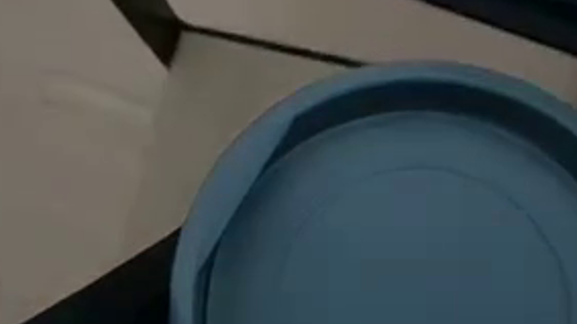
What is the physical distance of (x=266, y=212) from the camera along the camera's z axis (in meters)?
0.087

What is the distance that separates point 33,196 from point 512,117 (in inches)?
5.84

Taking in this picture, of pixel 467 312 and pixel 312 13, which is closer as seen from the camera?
pixel 467 312

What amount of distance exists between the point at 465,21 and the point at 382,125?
0.118 meters

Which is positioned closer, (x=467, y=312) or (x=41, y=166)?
(x=467, y=312)

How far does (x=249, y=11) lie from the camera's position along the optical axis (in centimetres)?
19.9

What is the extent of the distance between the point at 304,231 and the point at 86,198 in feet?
0.394

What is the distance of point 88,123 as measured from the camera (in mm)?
196

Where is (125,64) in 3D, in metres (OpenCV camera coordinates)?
(-0.047, -0.029, 0.198)

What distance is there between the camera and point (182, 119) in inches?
5.97

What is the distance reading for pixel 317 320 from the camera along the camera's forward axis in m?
0.083

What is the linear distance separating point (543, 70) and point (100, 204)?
0.131 metres

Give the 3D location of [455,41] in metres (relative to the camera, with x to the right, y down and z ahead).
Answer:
(0.050, -0.036, 0.191)

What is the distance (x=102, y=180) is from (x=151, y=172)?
47 millimetres

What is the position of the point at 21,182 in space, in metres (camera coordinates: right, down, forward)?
(-0.074, 0.006, 0.194)

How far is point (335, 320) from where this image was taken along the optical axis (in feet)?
0.272

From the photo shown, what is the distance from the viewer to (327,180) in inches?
3.45

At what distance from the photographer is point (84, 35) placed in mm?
201

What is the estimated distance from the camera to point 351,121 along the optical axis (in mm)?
89

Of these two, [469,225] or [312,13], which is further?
[312,13]

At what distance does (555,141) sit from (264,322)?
0.044m
